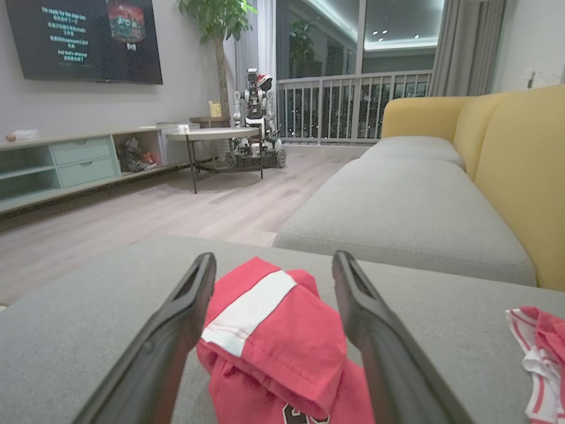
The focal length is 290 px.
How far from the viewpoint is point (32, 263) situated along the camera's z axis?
1285mm

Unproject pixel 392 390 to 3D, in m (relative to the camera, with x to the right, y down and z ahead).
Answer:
(0.023, 0.038, 0.060)

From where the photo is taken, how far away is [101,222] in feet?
5.843

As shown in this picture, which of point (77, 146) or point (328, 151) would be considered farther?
point (328, 151)

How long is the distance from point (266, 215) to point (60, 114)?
5.696ft

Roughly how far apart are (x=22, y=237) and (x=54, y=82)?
1.175 meters

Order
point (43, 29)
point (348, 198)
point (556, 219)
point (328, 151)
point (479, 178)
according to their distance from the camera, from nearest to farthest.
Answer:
1. point (556, 219)
2. point (348, 198)
3. point (479, 178)
4. point (43, 29)
5. point (328, 151)

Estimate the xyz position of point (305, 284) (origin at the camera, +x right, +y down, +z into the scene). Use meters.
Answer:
(0.023, 0.075, 0.299)

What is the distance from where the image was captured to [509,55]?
8.374 ft

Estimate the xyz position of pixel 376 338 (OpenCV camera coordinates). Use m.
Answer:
(0.024, 0.032, 0.071)

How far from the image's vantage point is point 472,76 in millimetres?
3203

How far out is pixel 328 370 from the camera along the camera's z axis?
20.5 centimetres

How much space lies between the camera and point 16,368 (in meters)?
0.282

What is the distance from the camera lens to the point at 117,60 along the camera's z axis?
2421 mm

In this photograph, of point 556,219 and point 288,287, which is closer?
point 288,287

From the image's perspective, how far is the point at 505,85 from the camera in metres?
2.536

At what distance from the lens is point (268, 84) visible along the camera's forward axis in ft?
11.248

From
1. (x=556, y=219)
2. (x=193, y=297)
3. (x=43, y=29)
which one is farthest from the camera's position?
(x=43, y=29)

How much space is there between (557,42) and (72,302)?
231.1 centimetres

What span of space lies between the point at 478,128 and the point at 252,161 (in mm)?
2077

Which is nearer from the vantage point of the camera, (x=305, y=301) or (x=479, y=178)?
(x=305, y=301)

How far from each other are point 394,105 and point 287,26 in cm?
226.4

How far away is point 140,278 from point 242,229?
1178mm
